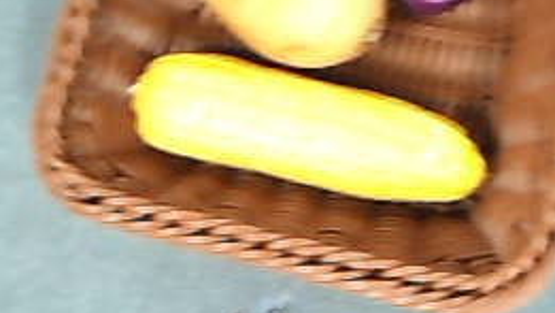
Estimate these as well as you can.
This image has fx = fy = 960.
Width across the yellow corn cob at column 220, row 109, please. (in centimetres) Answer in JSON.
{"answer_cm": 3.8}

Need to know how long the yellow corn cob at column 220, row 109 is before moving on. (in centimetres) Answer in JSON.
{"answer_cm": 13.1}

